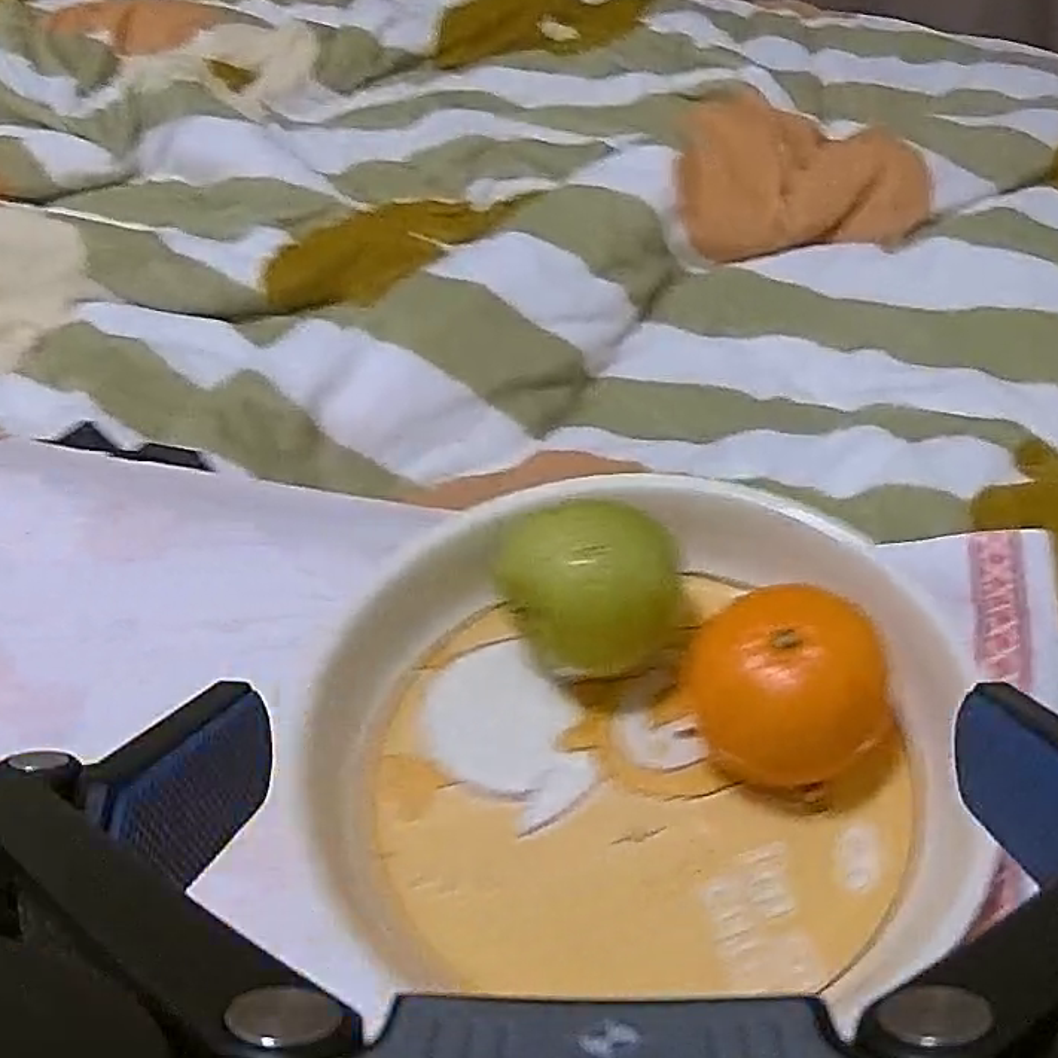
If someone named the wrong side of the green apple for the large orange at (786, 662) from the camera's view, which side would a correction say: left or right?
Right
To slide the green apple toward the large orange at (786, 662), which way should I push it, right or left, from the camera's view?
Right
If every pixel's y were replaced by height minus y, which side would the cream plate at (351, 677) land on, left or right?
Left
